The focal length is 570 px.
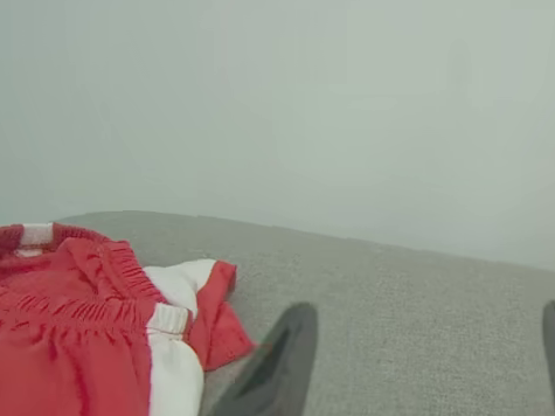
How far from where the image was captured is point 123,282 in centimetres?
33.3

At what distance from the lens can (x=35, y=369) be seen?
0.254 m

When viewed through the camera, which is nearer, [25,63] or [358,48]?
[358,48]

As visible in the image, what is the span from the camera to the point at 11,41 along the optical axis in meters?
0.679

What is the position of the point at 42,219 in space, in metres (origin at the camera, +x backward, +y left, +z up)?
(-0.739, 0.259, -0.017)

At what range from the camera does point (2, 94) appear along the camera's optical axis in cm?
70.1

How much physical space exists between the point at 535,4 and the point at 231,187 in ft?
1.172

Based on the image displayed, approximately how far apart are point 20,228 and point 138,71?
0.287 m

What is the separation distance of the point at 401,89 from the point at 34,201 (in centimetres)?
43.4

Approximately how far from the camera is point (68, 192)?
0.716m

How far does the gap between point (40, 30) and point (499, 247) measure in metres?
0.515

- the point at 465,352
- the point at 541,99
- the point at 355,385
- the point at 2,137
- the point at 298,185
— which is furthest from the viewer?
the point at 2,137

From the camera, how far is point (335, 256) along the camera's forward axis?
1.415ft

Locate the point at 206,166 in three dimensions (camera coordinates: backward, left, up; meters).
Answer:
(-0.660, 0.070, 0.042)

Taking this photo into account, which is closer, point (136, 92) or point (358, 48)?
point (358, 48)

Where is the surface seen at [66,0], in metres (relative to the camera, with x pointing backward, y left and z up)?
(-0.648, 0.194, 0.195)

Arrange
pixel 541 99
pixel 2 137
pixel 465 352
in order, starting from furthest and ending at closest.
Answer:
1. pixel 2 137
2. pixel 541 99
3. pixel 465 352

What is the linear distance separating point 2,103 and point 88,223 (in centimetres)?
25.2

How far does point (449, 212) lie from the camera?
59.8cm

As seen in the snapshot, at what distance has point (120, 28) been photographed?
2.102ft

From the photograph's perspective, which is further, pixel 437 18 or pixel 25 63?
pixel 25 63

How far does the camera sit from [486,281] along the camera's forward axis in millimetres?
399

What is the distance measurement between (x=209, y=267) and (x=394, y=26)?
32.5 cm
